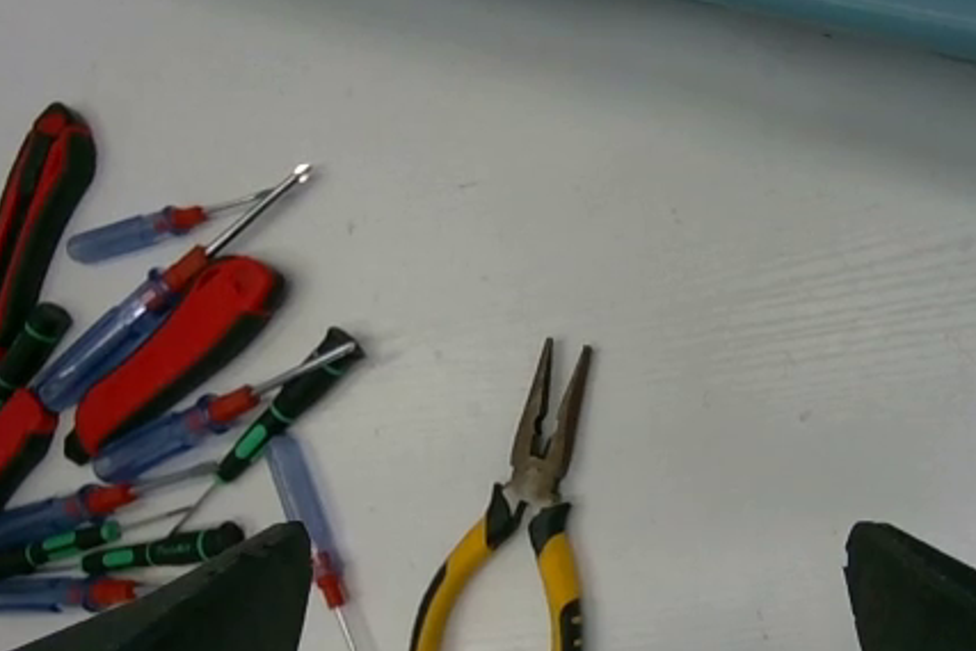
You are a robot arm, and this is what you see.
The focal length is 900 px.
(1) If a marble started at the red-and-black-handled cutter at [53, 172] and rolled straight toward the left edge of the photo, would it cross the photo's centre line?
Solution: no
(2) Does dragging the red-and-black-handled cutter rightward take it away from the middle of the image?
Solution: no
